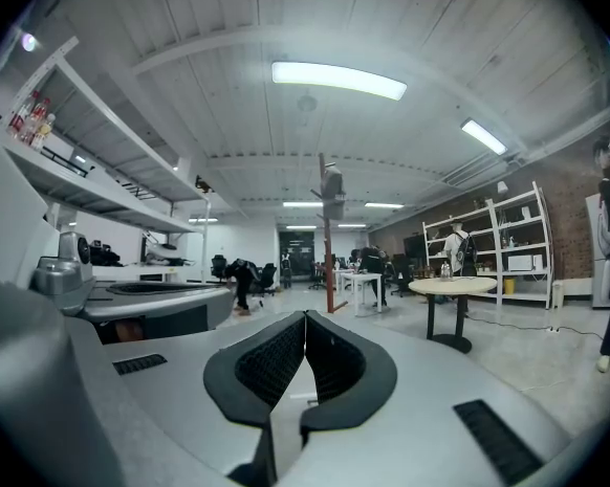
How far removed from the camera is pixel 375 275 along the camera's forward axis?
2365 millimetres

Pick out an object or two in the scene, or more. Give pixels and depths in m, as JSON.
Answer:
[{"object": "grey garment", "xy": [331, 185], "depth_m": 0.586}]

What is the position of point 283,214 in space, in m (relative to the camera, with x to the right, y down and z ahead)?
(-0.590, -0.807, 4.252)

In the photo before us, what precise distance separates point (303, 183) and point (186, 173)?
79.82 inches

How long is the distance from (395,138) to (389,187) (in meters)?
1.538

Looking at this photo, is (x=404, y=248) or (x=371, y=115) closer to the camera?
(x=371, y=115)

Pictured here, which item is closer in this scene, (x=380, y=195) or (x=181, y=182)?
(x=181, y=182)

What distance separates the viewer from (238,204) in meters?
3.535

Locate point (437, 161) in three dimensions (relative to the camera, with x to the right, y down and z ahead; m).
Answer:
(2.130, -1.294, 1.895)

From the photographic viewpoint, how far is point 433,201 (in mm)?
3083

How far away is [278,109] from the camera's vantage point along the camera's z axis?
49.66 inches

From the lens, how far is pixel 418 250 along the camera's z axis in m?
3.426

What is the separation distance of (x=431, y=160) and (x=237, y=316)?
398.9 cm

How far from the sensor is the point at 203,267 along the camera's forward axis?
1.351 meters

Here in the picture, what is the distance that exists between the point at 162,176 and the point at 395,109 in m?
2.166

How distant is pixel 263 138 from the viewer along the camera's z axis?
66.31 inches

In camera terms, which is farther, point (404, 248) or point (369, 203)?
point (404, 248)

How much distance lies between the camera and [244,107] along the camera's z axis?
1.194 metres
